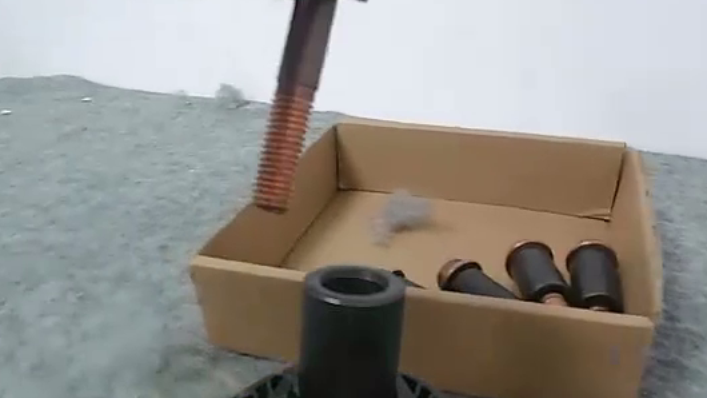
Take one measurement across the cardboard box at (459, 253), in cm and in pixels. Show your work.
Real size ~ 16.6 cm
Opposite edges: (240, 215), (660, 289)
Size in pixels = sqrt((660 - 240)**2 + (289 - 215)**2) = 426 px
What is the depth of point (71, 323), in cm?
25.6
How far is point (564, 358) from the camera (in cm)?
18.9
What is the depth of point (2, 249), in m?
0.32
